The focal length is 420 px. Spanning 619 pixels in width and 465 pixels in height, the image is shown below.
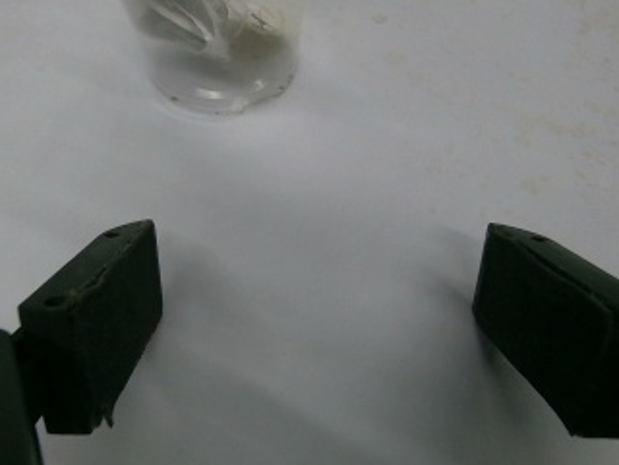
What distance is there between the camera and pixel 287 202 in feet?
0.384

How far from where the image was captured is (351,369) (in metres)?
0.098

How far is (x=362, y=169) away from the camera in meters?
0.124

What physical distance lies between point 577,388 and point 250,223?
0.078 meters

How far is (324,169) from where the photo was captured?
123 millimetres

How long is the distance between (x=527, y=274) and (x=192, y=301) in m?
0.073

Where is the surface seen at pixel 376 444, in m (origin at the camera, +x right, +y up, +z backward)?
(0.014, -0.045, -0.091)

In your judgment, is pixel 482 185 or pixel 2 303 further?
pixel 482 185

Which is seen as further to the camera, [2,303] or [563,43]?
[563,43]

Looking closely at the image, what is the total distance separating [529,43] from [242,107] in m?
0.105

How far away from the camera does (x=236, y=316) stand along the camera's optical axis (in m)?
0.101

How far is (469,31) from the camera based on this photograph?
0.509 feet

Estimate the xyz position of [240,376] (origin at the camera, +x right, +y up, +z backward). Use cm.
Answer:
(-1.6, -3.3, -9.5)

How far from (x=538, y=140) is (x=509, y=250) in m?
0.067

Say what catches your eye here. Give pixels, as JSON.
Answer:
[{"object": "cup", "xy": [213, 49]}]

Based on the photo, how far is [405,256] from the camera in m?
0.112

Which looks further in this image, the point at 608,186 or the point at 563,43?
the point at 563,43

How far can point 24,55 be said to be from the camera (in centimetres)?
13.7
